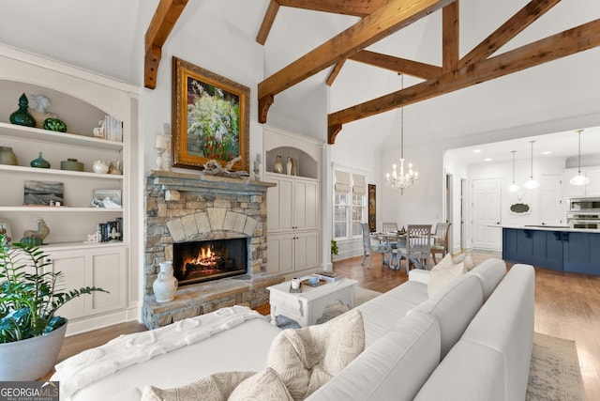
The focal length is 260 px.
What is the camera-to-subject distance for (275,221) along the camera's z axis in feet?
14.9

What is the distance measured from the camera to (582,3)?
4.26m

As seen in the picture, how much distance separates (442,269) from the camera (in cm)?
245

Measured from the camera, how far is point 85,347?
8.06 ft

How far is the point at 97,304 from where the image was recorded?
2.85 metres

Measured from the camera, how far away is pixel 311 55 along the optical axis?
340cm

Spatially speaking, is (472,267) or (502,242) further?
(502,242)

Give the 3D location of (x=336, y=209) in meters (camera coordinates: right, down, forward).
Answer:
(0.92, 0.24, 6.72)

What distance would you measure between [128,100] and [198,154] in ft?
3.12

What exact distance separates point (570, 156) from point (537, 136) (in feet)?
9.49

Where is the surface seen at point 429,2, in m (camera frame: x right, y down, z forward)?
(1.10, -1.68, 2.23)

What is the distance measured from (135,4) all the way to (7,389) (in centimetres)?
394

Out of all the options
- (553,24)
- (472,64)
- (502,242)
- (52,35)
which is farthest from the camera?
(502,242)

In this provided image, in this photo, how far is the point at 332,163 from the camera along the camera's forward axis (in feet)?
21.5

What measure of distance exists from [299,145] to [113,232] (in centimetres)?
320

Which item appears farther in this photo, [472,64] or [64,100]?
[472,64]

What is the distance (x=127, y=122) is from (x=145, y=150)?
42 cm

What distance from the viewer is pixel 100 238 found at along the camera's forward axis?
303 centimetres

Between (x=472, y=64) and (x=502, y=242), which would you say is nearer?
(x=472, y=64)

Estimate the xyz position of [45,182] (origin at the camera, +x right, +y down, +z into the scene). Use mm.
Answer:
(-2743, -192, 2830)

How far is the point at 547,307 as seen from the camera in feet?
11.4

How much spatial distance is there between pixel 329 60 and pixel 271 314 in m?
2.99

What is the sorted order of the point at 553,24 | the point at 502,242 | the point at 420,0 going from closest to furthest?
the point at 420,0
the point at 553,24
the point at 502,242
